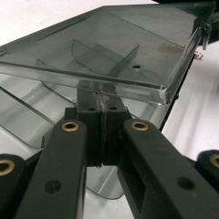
- In the actual world, the surface at [9, 129] is how far from the surface at [15, 88]? Roughly is fine.
- 5 cm
- Find the distance between the surface at [71, 97] and the surface at [209, 112]. Roughly is fine.
- 16 cm
- Which would the camera see as farther away: the surface at [71, 97] or the surface at [191, 66]?
- the surface at [191, 66]
- Which one is closer to the lens, the surface at [15, 88] or the surface at [209, 112], in this image?
- the surface at [15, 88]
